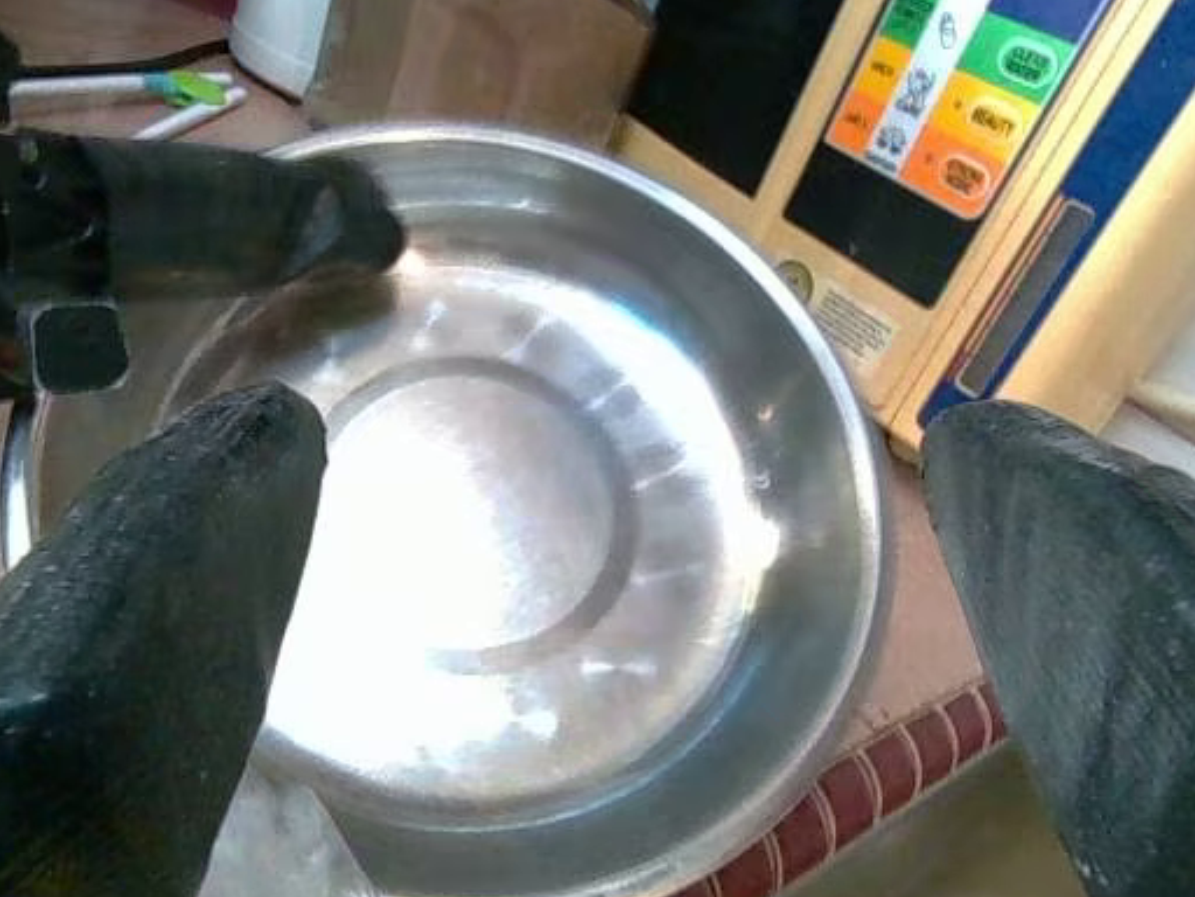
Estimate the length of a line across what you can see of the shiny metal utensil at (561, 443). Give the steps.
Real span ≈ 14.6 cm
Opposite edges: (270, 751), (745, 249)
Span in pixels = √((745 - 270)² + (751 - 249)²) = 691 px
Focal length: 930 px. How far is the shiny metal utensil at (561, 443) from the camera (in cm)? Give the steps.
Distance = focal length × real span / span in pixels = 930 × 14.6 / 691 = 19.6 cm
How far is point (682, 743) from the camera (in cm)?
17.7
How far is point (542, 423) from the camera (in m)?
0.224
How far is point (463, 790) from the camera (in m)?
0.165
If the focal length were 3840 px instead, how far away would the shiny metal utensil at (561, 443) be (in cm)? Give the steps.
Distance = focal length × real span / span in pixels = 3840 × 14.6 / 691 = 81.1 cm
